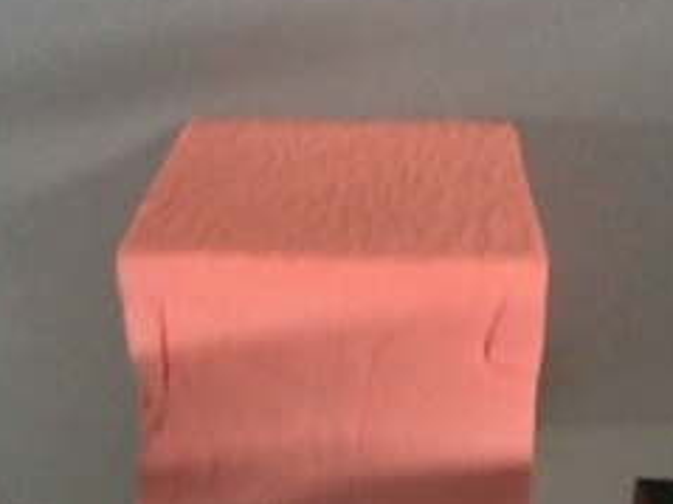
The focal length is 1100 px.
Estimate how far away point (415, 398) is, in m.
0.14
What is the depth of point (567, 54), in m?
0.19
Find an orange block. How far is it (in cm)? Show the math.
Location: (336, 342)
Edges: (136, 377), (539, 377)
Apparent size = 539 - 136 = 403 px
Actual size: about 5.3 cm
Depth = focal length * actual size / apparent size = 1100 * 5.3 / 403 = 14.5 cm
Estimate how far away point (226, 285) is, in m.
0.14
